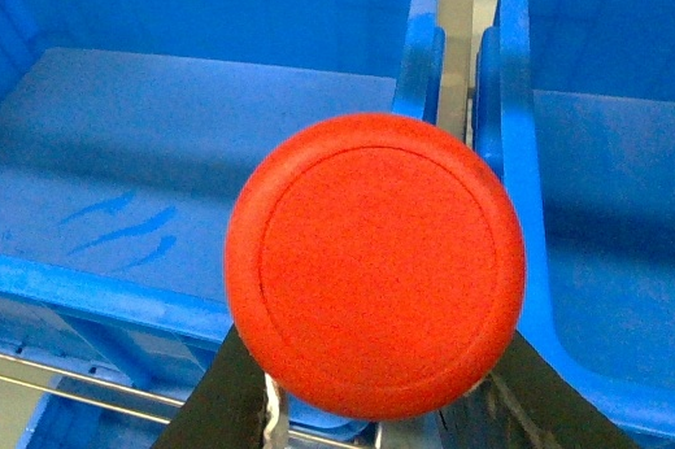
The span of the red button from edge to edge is 3.5cm.
